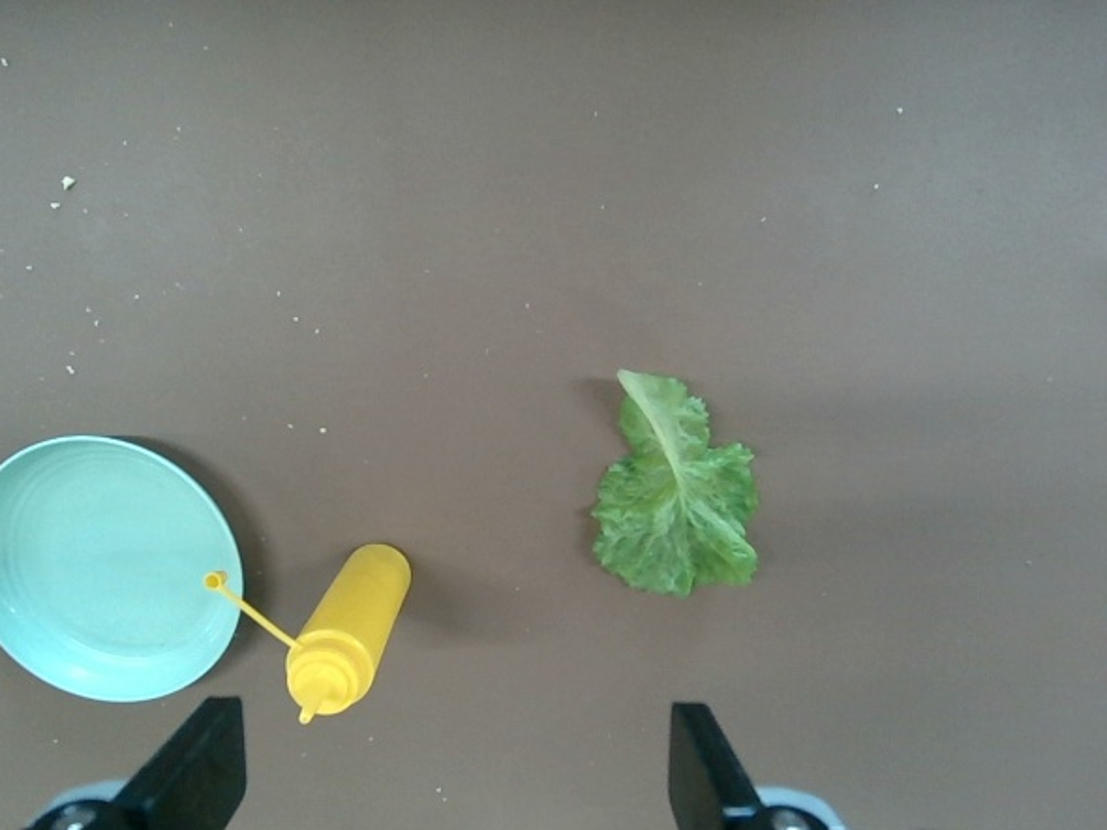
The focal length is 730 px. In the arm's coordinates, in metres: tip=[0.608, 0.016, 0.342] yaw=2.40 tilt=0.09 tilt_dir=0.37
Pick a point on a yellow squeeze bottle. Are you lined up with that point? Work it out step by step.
Yellow squeeze bottle: pixel (333, 658)
Going straight down, the gripper lands at: (510, 443)
Offset right in the picture ~ -0.089 m
Offset up in the picture ~ -0.085 m
Picture right, in the arm's axes = (cos(yaw), sin(yaw)) = (cos(2.40), sin(2.40)) = (-0.737, 0.675)
Picture up, in the arm's axes = (-sin(yaw), cos(yaw)) = (-0.675, -0.737)
Move = offset right * picture right + offset up * picture up = -0.089 * (-0.737, 0.675) + (-0.085) * (-0.675, -0.737) = (0.123, 0.003) m
New position = tip + move = (0.608, 0.016) + (0.123, 0.003) = (0.731, 0.019) m
Distance to move = sqrt(0.123**2 + 0.003**2) = 0.123 m
Lined up (within 0.02 m)? 0.123 >= 0.02, so no
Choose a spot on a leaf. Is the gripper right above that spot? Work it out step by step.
Leaf: pixel (676, 506)
Going straight down, the gripper lands at: (510, 443)
Offset right in the picture ~ 0.112 m
Offset up in the picture ~ -0.039 m
Picture right, in the arm's axes = (cos(yaw), sin(yaw)) = (cos(2.40), sin(2.40)) = (-0.737, 0.675)
Picture up, in the arm's axes = (-sin(yaw), cos(yaw)) = (-0.675, -0.737)
Move = offset right * picture right + offset up * picture up = 0.112 * (-0.737, 0.675) + (-0.039) * (-0.675, -0.737) = (-0.056, 0.104) m
New position = tip + move = (0.608, 0.016) + (-0.056, 0.104) = (0.552, 0.120) m
Distance to move = sqrt((-0.056)**2 + 0.104**2) = 0.118 m
Lined up (within 0.02 m)? 0.118 >= 0.02, so no
